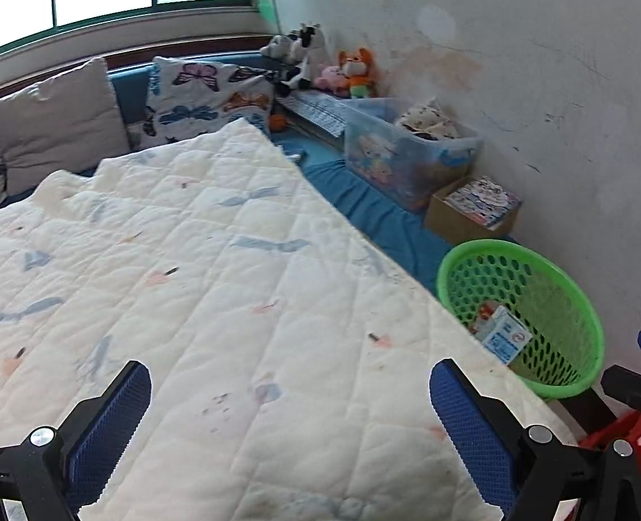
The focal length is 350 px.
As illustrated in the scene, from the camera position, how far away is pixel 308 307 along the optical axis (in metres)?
0.316

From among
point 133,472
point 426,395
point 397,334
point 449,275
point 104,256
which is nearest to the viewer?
point 133,472

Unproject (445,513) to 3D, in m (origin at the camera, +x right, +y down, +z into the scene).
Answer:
(0.090, 0.169, 0.179)

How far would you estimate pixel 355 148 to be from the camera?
117.1 centimetres

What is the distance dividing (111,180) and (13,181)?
1.150m

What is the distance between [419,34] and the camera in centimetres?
106.1

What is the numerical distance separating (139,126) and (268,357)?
1.485 m

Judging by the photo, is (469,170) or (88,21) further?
(88,21)

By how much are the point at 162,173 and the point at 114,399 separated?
18.70 inches

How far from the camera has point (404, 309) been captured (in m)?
0.323

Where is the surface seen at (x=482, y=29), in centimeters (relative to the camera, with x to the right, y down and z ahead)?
(54.0, -73.5, 84.4)

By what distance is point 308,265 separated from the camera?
1.177 feet

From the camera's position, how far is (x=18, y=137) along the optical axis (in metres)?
0.978

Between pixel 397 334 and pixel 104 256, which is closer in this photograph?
pixel 397 334

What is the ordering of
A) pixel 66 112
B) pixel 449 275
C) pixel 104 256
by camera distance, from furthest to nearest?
pixel 66 112
pixel 449 275
pixel 104 256

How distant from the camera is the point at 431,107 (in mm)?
1092

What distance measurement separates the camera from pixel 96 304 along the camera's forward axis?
0.931 feet

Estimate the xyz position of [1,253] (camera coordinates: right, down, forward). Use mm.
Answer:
(-423, -12, 317)

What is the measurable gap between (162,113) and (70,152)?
44.0cm

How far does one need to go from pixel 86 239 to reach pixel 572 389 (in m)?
0.596

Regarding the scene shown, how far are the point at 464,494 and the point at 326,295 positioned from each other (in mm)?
215

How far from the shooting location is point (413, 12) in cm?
103.2

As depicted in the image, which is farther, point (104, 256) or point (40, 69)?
point (40, 69)
